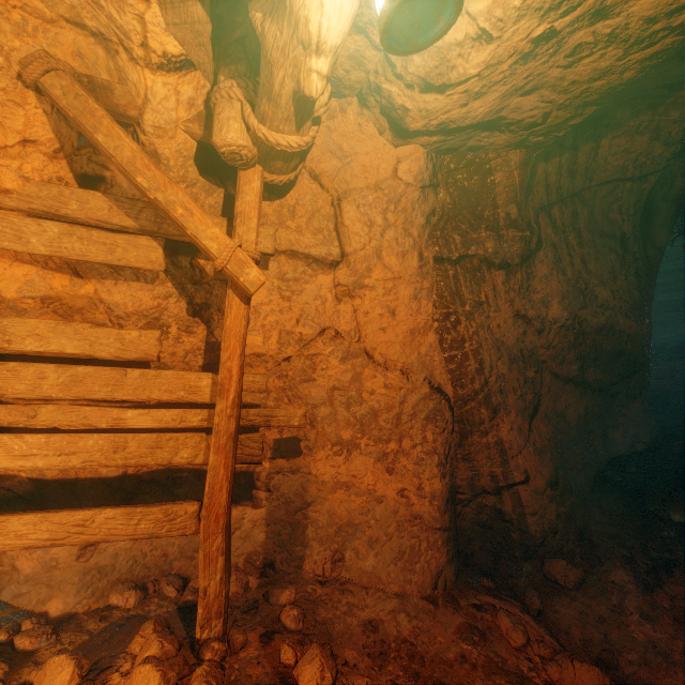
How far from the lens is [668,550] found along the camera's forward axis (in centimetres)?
353

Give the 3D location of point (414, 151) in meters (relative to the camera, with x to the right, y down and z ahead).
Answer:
(0.67, -1.77, 3.18)

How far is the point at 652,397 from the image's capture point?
665cm

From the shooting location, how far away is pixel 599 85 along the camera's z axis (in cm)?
270

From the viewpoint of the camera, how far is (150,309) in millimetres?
2906

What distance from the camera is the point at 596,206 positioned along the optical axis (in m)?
4.48

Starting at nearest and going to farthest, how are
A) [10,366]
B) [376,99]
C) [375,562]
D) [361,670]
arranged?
[10,366] < [361,670] < [376,99] < [375,562]

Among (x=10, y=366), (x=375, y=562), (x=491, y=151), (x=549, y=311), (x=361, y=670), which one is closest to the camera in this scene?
(x=10, y=366)

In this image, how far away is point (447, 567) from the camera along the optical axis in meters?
3.31

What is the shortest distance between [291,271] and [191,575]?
3147 millimetres

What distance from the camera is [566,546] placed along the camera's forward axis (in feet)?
11.8

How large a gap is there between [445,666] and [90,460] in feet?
9.95

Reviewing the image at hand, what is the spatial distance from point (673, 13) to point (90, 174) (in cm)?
413

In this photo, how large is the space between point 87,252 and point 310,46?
208cm

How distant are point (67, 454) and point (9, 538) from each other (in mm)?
611

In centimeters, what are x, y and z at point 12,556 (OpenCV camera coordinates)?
(-281, 182, 291)

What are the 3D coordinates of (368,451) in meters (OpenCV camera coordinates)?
(0.27, 1.13, 3.56)

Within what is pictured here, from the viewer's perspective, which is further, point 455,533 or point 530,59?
point 455,533

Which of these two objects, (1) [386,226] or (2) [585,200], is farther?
(2) [585,200]

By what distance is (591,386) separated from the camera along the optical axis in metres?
4.84

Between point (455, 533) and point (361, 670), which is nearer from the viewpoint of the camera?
point (361, 670)

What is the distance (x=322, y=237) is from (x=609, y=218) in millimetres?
3931

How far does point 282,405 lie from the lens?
11.4 feet
